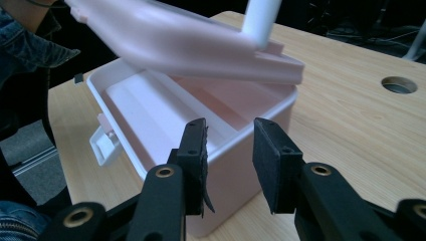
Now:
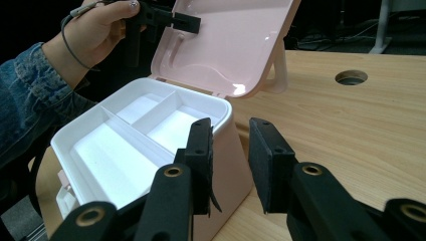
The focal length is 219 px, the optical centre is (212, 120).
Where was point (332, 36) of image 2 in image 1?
[364, 34]
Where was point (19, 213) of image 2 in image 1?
[17, 139]
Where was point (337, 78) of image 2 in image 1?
[382, 82]
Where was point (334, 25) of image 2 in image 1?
[370, 23]
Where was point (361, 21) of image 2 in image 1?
[399, 25]
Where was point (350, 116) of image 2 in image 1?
[391, 125]
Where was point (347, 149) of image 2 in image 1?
[383, 157]
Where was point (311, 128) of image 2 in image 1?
[349, 127]
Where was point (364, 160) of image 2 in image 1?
[400, 172]
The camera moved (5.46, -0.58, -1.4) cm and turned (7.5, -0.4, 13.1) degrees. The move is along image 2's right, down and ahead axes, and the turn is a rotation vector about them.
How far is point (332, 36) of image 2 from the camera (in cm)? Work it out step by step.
In image 1: (364, 34)
Lens distortion: small
Corrected for the turn = (364, 34) rotated by (-7.5, 0.4, -13.1) degrees = (339, 35)
Parallax in x = 339 − 332 = 7 px, too small to triangulate
Depth by eye ≈ 168.4 cm
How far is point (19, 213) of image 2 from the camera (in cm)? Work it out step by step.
In image 1: (17, 139)
Lens distortion: small
Corrected for the turn = (17, 139) rotated by (-7.5, 0.4, -13.1) degrees = (26, 213)
Parallax in x = 26 − 19 = 7 px, too small to triangulate
Depth by eye ≈ 134.3 cm
